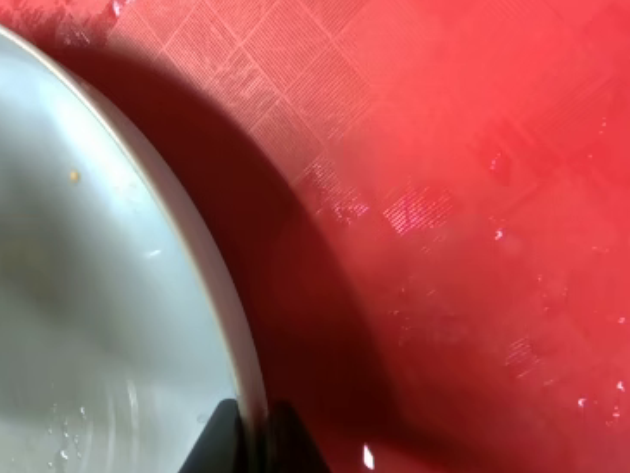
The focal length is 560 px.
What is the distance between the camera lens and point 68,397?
0.127 meters

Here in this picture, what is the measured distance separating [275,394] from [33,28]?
3.79 inches

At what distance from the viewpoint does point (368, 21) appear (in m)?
0.089

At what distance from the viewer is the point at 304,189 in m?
0.098

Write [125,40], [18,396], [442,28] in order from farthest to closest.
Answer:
[18,396] → [125,40] → [442,28]

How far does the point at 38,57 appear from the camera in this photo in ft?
0.346

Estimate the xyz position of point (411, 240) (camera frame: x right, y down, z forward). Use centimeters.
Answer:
(1.5, 0.1, 9.2)

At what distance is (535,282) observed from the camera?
86 millimetres

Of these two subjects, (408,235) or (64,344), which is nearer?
(408,235)

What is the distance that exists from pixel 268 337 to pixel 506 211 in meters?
0.048

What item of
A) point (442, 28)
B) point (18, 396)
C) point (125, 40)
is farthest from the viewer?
point (18, 396)

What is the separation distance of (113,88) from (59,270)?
4.3 centimetres

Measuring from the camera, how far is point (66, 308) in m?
0.123

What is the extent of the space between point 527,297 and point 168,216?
0.201ft

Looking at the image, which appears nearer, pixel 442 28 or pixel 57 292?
pixel 442 28

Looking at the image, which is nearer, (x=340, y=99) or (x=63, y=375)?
(x=340, y=99)

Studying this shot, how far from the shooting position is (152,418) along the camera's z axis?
0.383ft

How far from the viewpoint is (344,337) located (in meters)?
0.100

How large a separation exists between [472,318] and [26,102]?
10.1cm

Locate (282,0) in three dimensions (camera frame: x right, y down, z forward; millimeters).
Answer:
(-6, -40, 94)

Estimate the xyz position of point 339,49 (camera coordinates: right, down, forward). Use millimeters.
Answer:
(4, -31, 92)

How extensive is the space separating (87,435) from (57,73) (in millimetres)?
82

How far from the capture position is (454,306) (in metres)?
0.091
